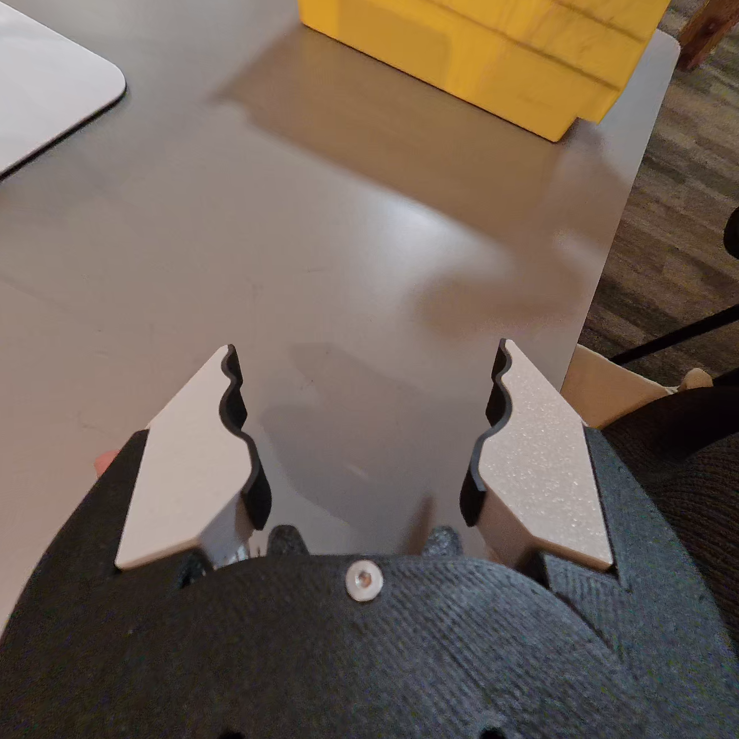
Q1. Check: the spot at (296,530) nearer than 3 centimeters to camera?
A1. no

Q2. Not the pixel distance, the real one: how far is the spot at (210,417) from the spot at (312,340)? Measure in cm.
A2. about 11.0 centimeters

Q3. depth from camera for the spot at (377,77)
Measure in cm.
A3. about 28.3 centimeters

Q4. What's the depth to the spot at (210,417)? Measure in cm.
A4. about 8.7 centimeters

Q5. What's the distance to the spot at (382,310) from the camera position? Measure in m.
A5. about 0.206 meters

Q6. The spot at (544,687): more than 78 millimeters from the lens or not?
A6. no

